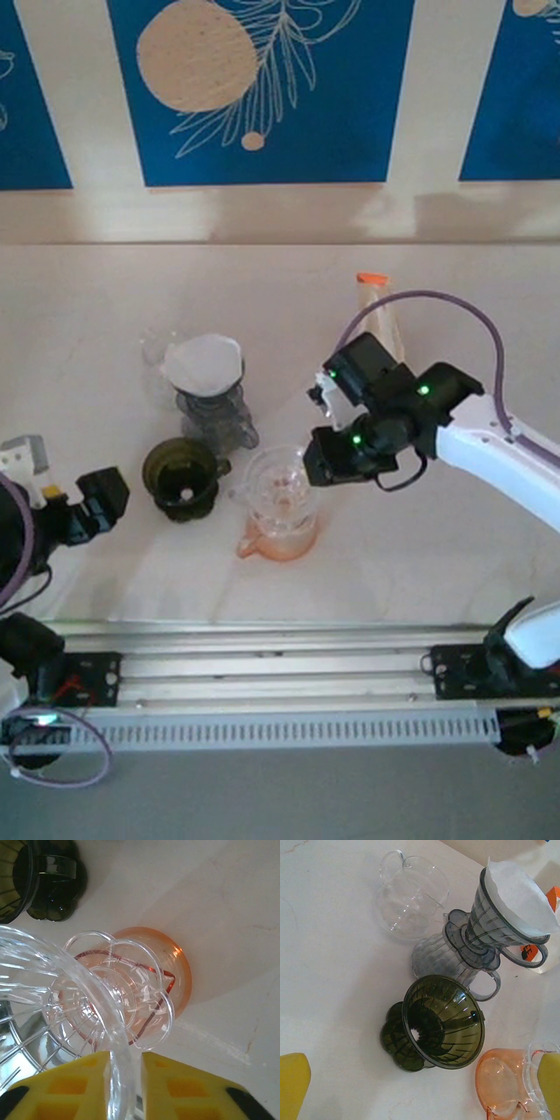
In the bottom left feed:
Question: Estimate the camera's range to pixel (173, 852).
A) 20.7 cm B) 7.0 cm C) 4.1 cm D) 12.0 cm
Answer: A

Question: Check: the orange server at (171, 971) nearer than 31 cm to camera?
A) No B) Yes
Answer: B

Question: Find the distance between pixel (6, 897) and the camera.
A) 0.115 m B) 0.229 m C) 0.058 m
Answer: B

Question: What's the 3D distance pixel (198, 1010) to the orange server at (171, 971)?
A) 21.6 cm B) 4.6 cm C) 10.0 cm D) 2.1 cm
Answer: B

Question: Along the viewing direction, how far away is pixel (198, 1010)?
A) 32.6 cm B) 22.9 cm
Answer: B

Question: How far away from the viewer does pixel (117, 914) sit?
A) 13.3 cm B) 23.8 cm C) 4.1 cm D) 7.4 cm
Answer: B

